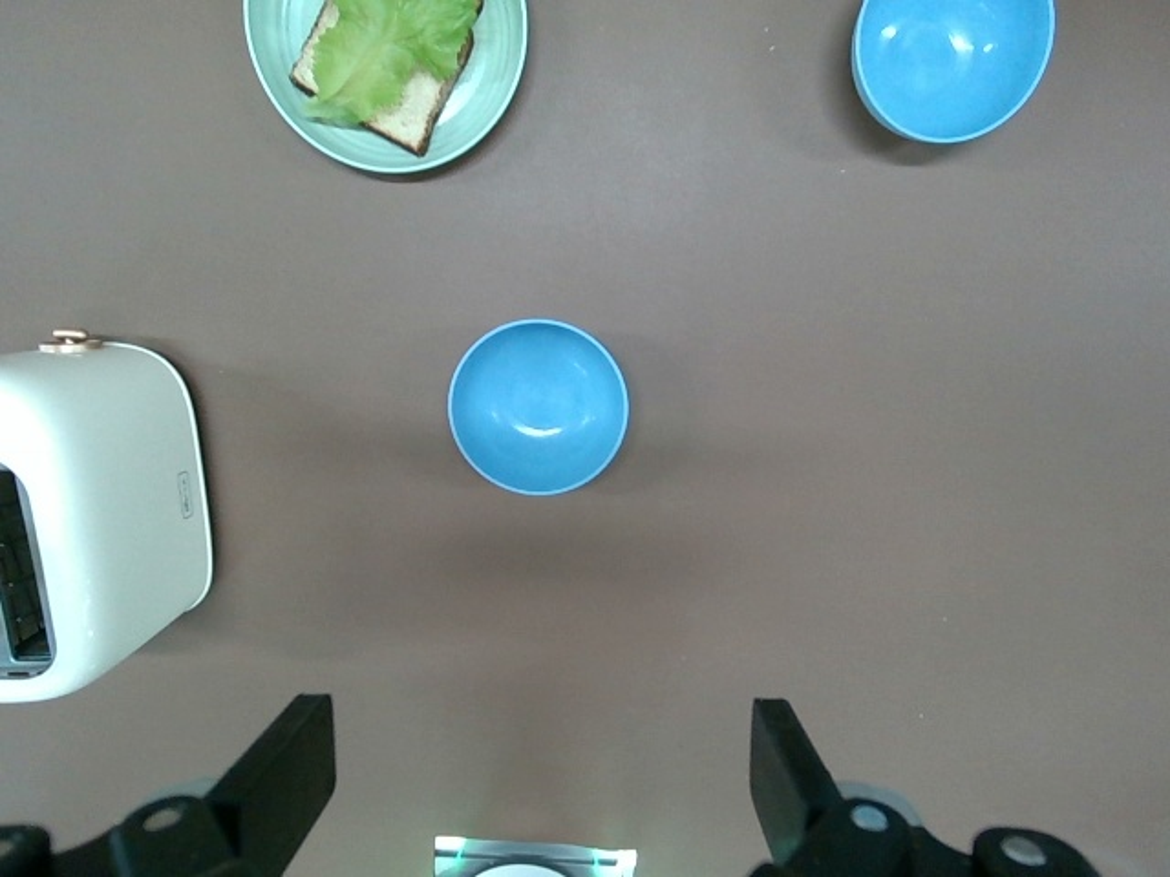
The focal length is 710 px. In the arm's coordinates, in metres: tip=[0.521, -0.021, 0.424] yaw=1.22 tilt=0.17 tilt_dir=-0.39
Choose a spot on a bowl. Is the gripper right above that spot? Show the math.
Bowl: at (538, 401)
Going straight down, the gripper lands at: (580, 392)
Error right in the image ≈ -0.035 m
Error up in the image ≈ -0.007 m
Image right, in the arm's axes = (cos(yaw), sin(yaw)) = (cos(1.22), sin(1.22)) = (0.344, 0.939)
Image up, in the arm's axes = (-sin(yaw), cos(yaw)) = (-0.939, 0.344)
Move = error right × image right + error up × image up = -0.035 × (0.344, 0.939) + (-0.007) × (-0.939, 0.344) = (-0.005, -0.035) m
New position = tip + move = (0.521, -0.021) + (-0.005, -0.035) = (0.516, -0.056) m
Distance to move = √((-0.005)² + (-0.035)²) = 0.035 m
Lined up (within 0.02 m)? 0.035 ≥ 0.02, so no
